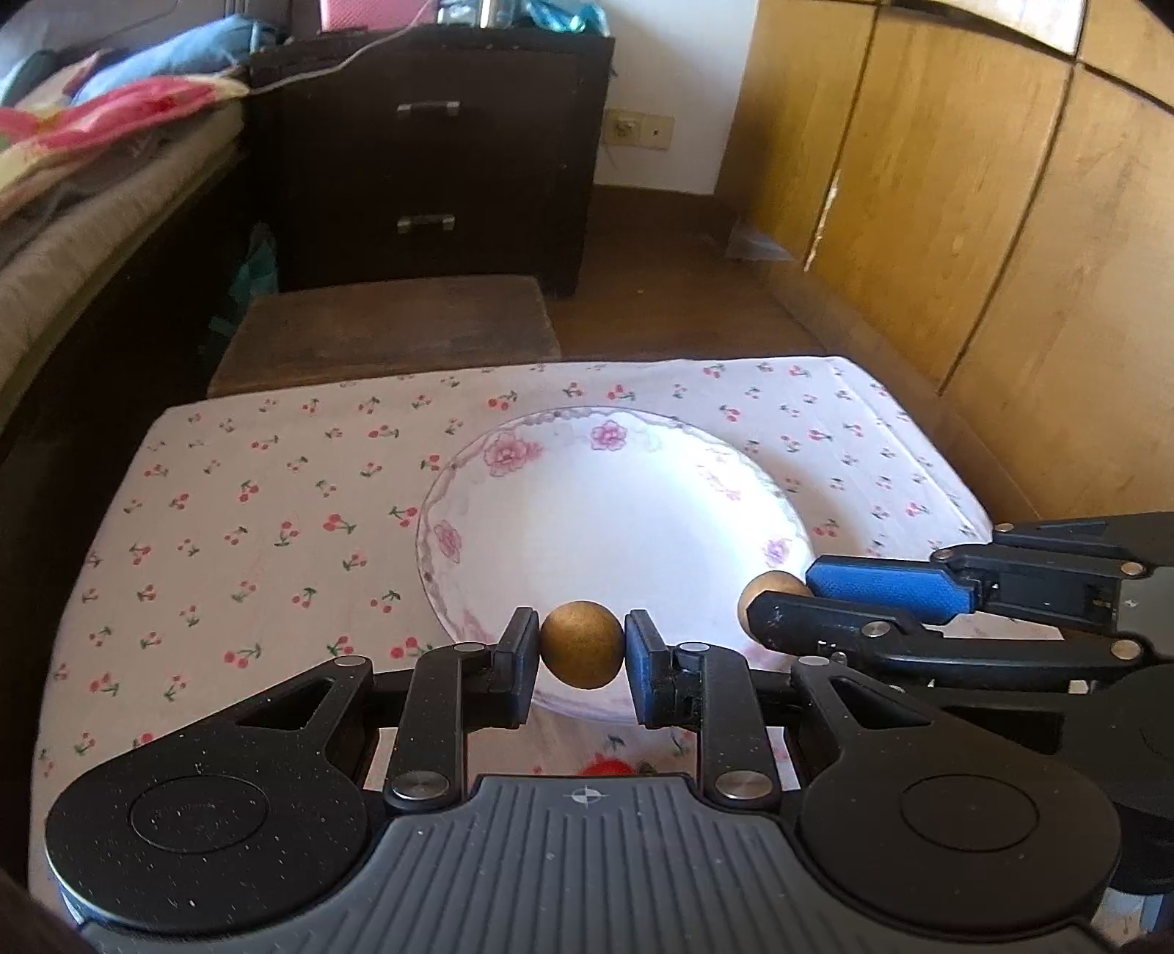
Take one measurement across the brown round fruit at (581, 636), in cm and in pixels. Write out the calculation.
Real size ≈ 2.4 cm
Edges: (581, 601), (581, 688)
Size in the image = 688 - 601 = 87 px
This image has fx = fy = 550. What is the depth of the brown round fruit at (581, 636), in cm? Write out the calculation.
Distance from the camera = focal length × real size / size in the image = 550 × 2.4 / 87 = 15.2 cm
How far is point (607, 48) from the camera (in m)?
0.64
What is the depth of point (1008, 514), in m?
0.62
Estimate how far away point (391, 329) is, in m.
0.41
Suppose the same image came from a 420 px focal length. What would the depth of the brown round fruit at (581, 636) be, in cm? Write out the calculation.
Distance from the camera = focal length × real size / size in the image = 420 × 2.4 / 87 = 11.6 cm
